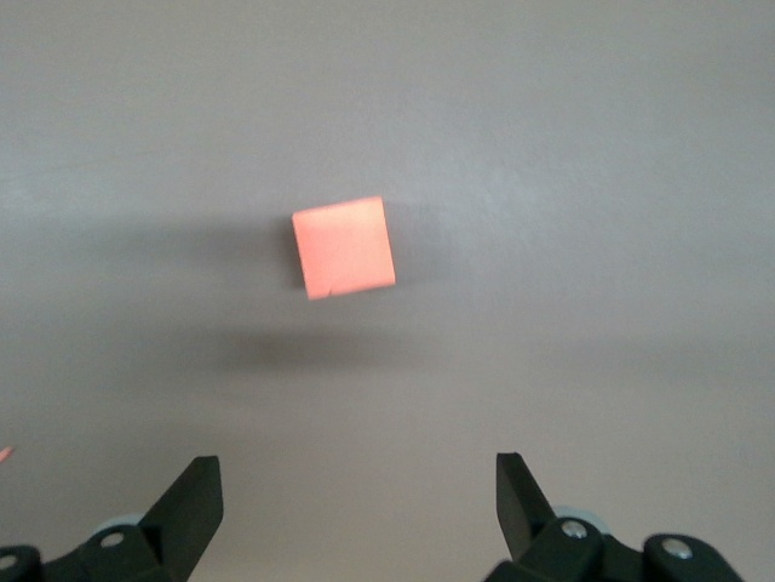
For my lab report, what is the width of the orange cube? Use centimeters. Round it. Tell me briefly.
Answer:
The orange cube: about 6 centimetres.
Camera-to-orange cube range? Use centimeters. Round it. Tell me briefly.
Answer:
Looks like 33 centimetres.
